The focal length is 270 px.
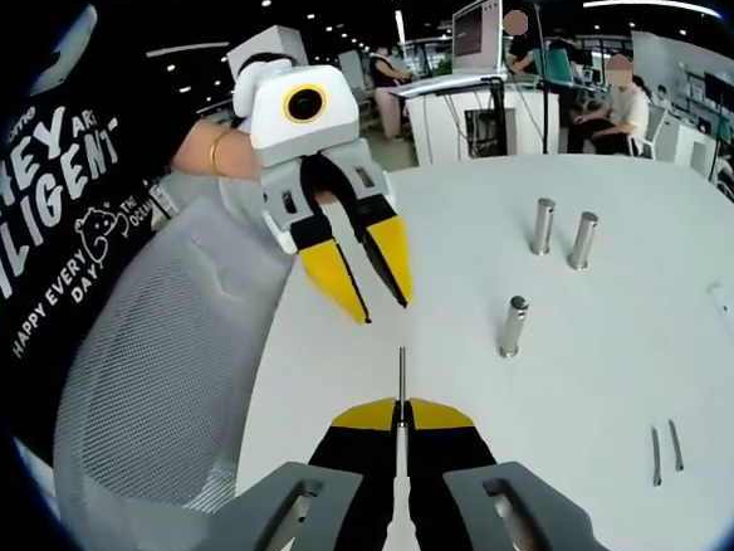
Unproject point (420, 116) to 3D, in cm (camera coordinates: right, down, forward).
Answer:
(35.4, -112.3, 161.0)

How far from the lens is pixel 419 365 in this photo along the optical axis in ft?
0.686

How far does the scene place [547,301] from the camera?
212 mm

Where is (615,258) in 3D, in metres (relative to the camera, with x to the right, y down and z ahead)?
(0.292, -0.022, 0.212)

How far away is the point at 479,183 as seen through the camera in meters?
0.408

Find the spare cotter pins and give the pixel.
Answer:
[657,457]

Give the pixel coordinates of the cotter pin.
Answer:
[400,374]

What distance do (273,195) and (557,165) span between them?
531 mm

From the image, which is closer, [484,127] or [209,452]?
[209,452]

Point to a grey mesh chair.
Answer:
(160, 376)

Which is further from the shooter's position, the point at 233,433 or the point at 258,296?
the point at 258,296

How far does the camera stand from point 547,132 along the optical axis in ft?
4.423

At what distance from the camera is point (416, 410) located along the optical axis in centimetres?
9.5

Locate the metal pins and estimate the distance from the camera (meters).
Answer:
(513, 327), 0.160 meters

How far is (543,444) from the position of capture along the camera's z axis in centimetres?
12.7

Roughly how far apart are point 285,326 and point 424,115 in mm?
1824

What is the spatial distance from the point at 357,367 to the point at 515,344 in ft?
0.439

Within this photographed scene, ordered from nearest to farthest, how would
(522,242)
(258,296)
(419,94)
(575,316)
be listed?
1. (575,316)
2. (522,242)
3. (258,296)
4. (419,94)

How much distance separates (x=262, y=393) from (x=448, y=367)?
0.175 meters

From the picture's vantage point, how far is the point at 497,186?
386mm

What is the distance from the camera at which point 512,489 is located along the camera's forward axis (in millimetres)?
40
